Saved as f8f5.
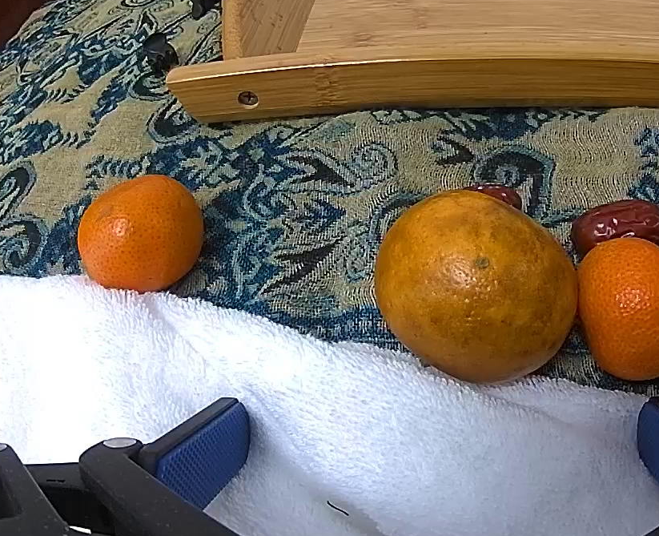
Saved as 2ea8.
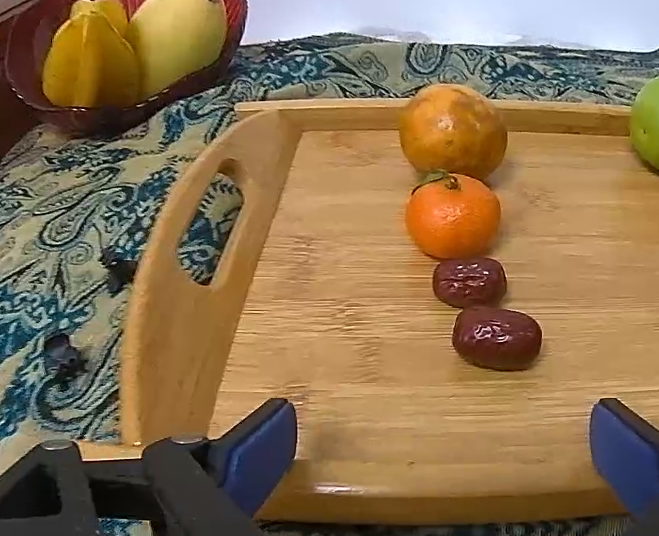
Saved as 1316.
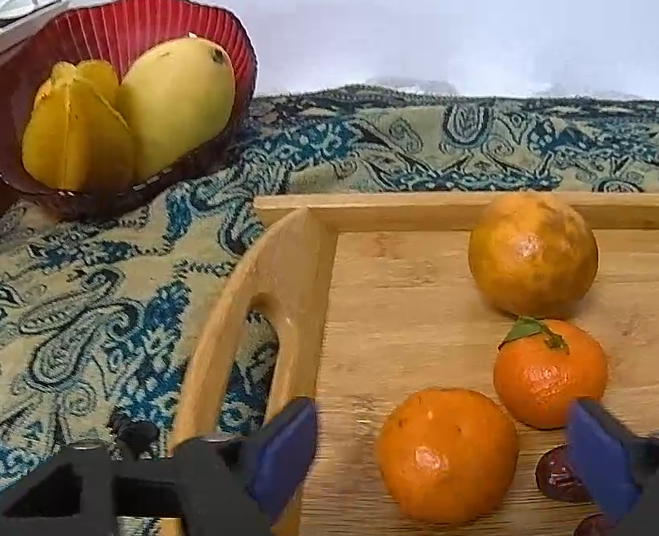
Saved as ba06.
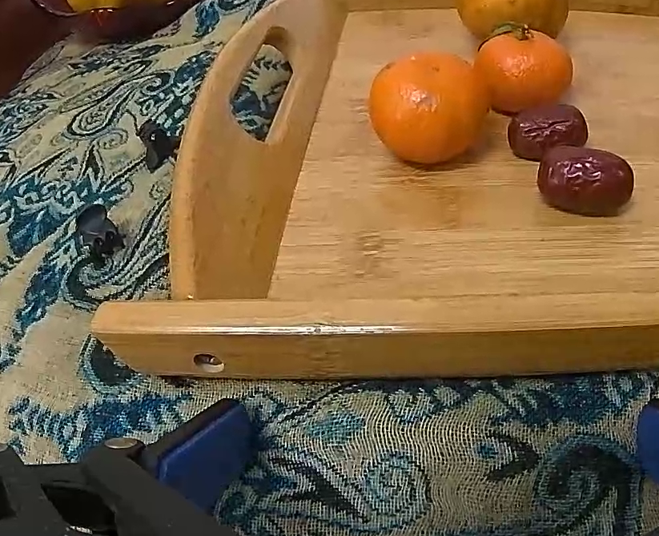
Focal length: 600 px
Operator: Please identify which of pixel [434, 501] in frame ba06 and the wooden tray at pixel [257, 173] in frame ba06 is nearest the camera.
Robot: That would be pixel [434, 501] in frame ba06.
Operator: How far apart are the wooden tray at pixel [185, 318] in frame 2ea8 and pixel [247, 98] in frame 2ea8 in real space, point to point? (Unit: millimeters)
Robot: About 229 millimeters.
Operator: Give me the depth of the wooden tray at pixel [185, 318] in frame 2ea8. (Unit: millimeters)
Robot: Around 218 millimeters.
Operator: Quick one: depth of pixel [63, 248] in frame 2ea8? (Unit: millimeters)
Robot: It's roughly 311 millimeters from the lens.
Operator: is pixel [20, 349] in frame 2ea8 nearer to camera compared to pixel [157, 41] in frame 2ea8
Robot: yes
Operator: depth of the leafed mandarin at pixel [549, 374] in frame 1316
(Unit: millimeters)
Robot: Its depth is about 183 millimeters.
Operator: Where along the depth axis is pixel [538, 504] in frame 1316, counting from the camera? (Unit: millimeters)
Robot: Around 173 millimeters.
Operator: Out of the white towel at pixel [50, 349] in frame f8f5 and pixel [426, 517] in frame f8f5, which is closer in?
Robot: I'd say pixel [426, 517] in frame f8f5.
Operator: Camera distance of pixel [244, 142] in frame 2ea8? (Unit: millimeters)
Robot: 309 millimeters.
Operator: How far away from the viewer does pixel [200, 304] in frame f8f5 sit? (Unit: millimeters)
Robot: I'd estimate 178 millimeters.
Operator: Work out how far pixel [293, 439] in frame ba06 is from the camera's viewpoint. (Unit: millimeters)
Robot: 151 millimeters or so.
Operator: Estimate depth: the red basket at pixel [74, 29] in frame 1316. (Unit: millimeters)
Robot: Its depth is about 461 millimeters.
